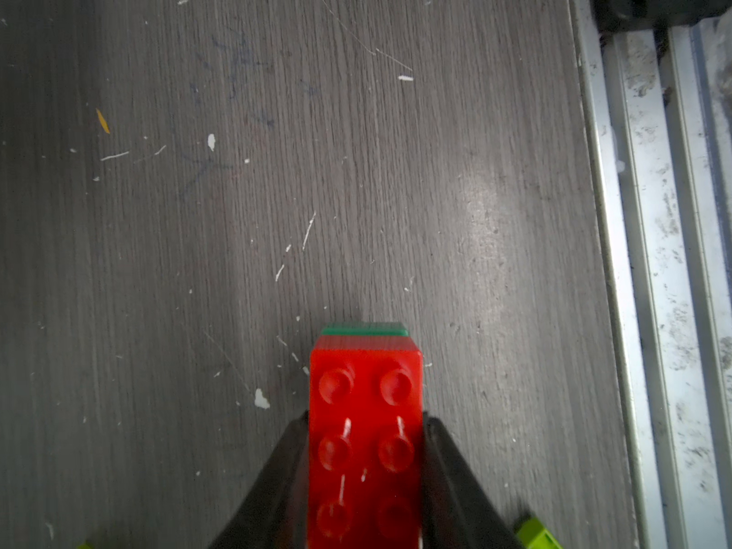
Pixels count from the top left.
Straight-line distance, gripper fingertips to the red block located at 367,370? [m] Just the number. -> 0.030
